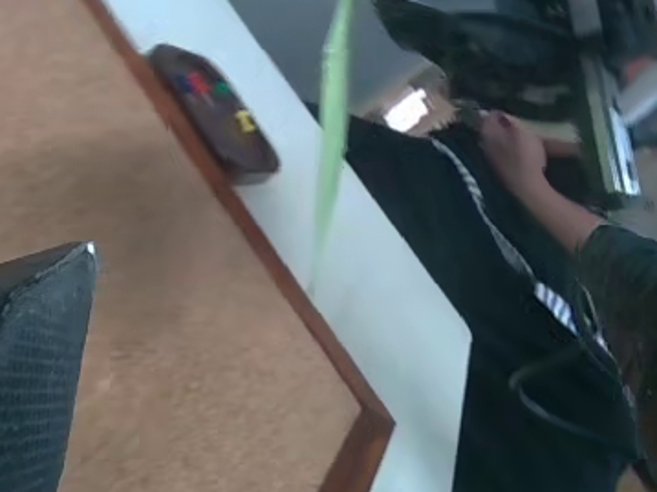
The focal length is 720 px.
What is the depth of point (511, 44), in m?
0.211
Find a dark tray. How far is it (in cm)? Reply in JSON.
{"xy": [216, 112], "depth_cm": 40.5}
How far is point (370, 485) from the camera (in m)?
0.272
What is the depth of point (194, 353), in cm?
23.2
